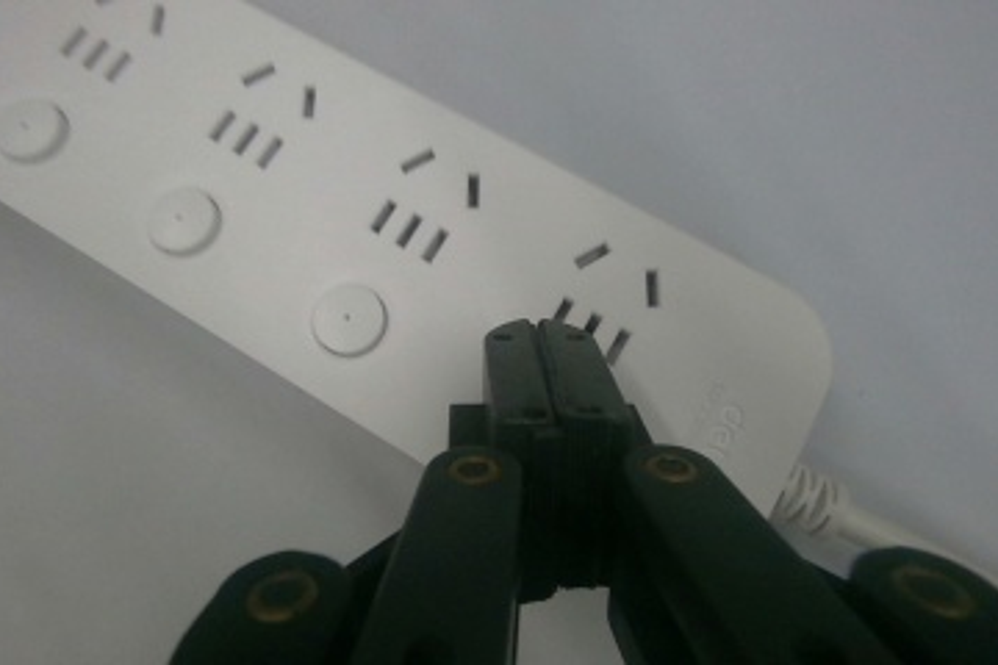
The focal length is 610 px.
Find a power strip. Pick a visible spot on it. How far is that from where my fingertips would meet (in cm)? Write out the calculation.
Where the fingertips would meet: at (515, 367), depth ≈ 11.2 cm
Power strip: at (303, 203), depth ≈ 12.7 cm
Forward = object depth - fingertip depth = 12.7 - 11.2 = 1.5 cm
Right of the fingertips ≈ -4.3 cm
Down from the fingertips ≈ -3.4 cm
Distance = √(forward² + right² + down²) = √(1.5² + (-4.3)² + (-3.4)²) = 5.7 cm
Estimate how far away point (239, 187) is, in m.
0.128
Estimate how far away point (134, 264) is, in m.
0.125
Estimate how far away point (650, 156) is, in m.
0.161
